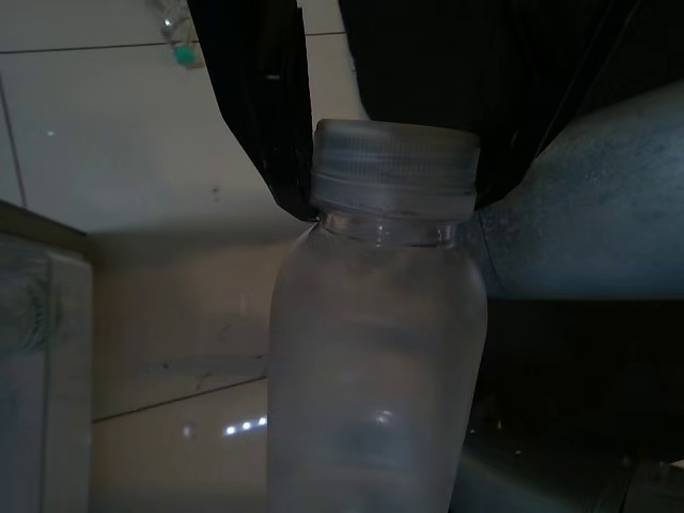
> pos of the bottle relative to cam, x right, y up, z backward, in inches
(0.6, -1.4, -4.2)
